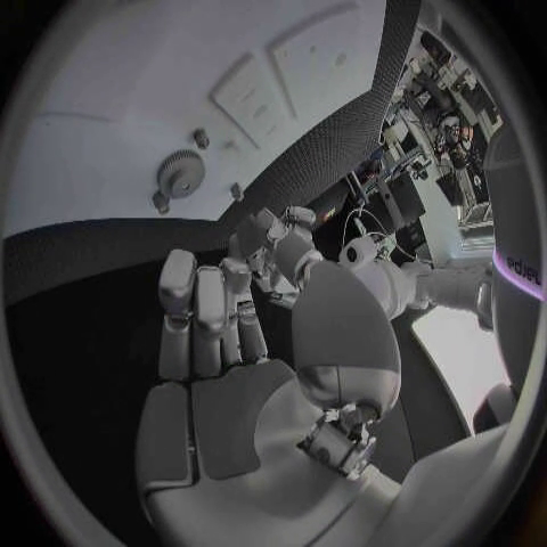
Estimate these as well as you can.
Measure how far the toothed gear seen at x=181, y=174 and the spot at x=271, y=184 are from each other. Report lengths in cm. Answer: 23.4 centimeters.
Measure how far the spot at x=303, y=122 and the spot at x=401, y=197 are from each other. Report lengths in cm. Answer: 120.9 centimeters.
Measure how far the spot at x=304, y=189 and the spot at x=283, y=178 are from each other. Report lengths in cm. Answer: 17.6 centimeters.
Measure how far the spot at x=217, y=225 and the spot at x=396, y=184 are from each other. Report lengths in cm. Answer: 134.2 centimeters.
Depth reading at the toothed gear seen at x=181, y=174 (cm)? Answer: 14.3 centimeters.
Is it the case that the spot at x=271, y=184 lies farther from the camera than the spot at x=304, y=189? Answer: No.
What is the distance between the camera and the spot at x=401, y=197 (cm)? Answer: 86.8 centimeters.
camera distance: the spot at x=283, y=178 less than the spot at x=303, y=122? Answer: No.
